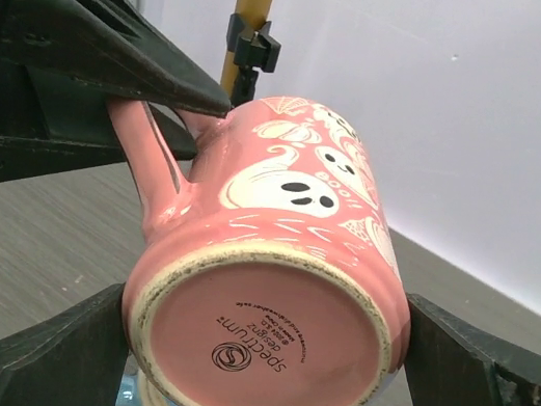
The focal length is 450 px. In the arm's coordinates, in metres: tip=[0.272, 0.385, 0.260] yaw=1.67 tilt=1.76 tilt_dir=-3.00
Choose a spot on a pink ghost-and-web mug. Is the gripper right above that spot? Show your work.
Pink ghost-and-web mug: at (287, 197)
Spot straight below the gripper: (263, 301)
Gap right in the picture ≈ -0.003 m
Gap up in the picture ≈ -0.002 m
Picture right, in the arm's axes = (cos(yaw), sin(yaw)) = (cos(1.67), sin(1.67)) = (-0.099, 0.995)
Picture up, in the arm's axes = (-sin(yaw), cos(yaw)) = (-0.995, -0.099)
Move = gap right × picture right + gap up × picture up = -0.003 × (-0.099, 0.995) + (-0.002) × (-0.995, -0.099) = (0.002, -0.003) m
Target = tip + move = (0.272, 0.385) + (0.002, -0.003) = (0.274, 0.382) m
Distance to move = √(0.002² + (-0.003)²) = 0.004 m
Lined up (within 0.02 m)? 0.004 < 0.02, so yes
